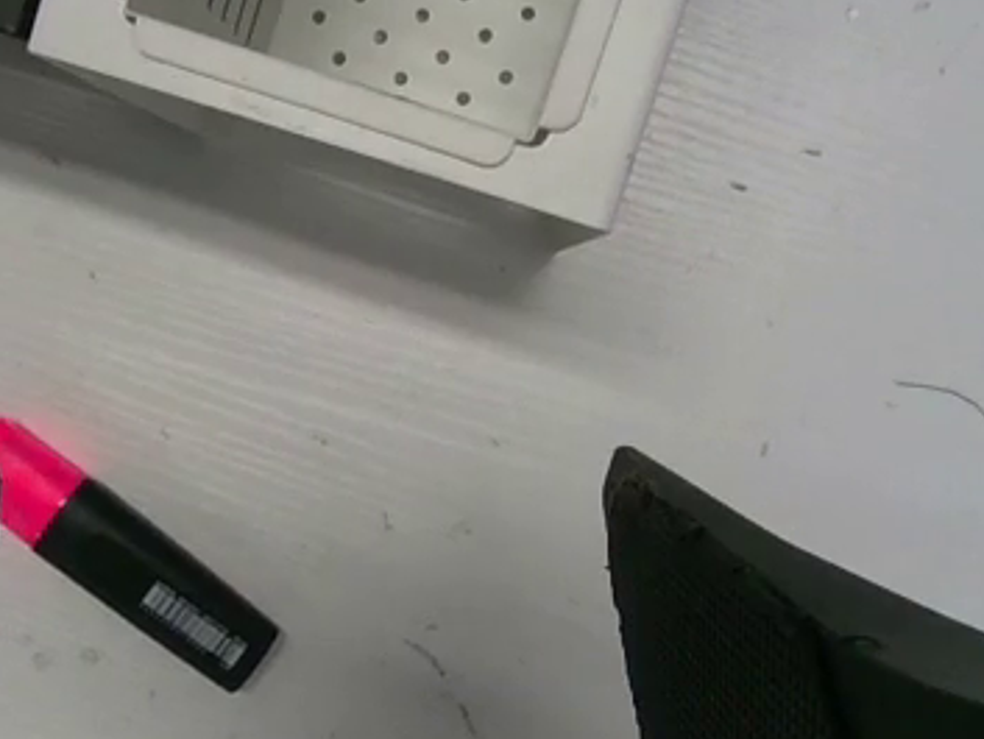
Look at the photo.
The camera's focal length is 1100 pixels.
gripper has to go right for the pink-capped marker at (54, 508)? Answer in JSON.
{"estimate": false}

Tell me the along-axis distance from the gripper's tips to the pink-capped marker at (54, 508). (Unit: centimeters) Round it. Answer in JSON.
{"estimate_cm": 8}

